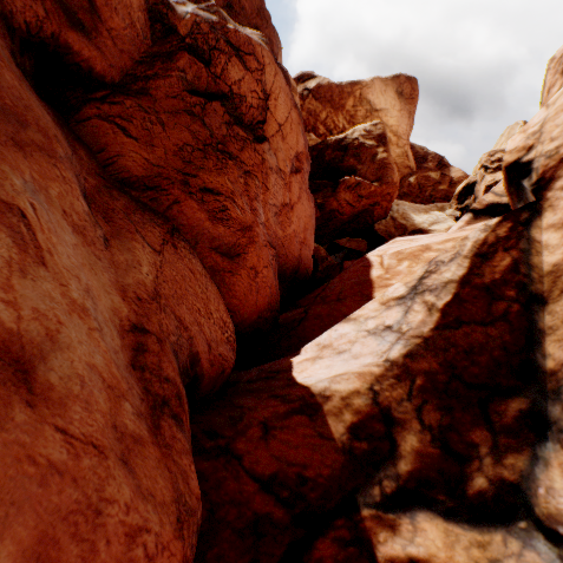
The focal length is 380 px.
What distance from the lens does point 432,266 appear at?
10487 millimetres

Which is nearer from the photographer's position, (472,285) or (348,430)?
(348,430)

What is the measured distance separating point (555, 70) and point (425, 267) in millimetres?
10036

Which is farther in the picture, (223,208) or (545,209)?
(223,208)

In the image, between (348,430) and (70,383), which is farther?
(348,430)

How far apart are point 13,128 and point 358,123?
5006cm

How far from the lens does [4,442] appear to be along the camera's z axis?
347 centimetres

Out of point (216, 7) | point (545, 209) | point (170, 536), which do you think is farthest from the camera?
point (216, 7)

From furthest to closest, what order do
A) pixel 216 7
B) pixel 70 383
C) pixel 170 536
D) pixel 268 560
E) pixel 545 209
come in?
pixel 216 7, pixel 545 209, pixel 268 560, pixel 170 536, pixel 70 383

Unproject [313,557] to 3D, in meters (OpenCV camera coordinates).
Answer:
(0.53, 5.02, 7.46)

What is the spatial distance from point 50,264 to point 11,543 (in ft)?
11.3

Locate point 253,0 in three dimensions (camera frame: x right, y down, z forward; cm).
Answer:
(-264, -2585, 3260)

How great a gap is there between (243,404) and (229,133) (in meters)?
11.8

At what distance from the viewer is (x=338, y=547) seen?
7.60 m

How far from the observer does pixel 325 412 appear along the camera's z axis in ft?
28.2

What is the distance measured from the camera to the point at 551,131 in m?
10.2

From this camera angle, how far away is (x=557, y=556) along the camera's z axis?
24.3 ft

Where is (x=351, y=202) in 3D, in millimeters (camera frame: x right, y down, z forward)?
(6429, -7617, 36089)

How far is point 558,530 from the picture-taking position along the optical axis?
24.9ft

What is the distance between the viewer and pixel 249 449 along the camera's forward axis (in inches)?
317

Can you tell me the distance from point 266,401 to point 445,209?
1566 inches

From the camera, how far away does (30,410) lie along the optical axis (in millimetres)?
3877

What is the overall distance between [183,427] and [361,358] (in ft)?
16.5
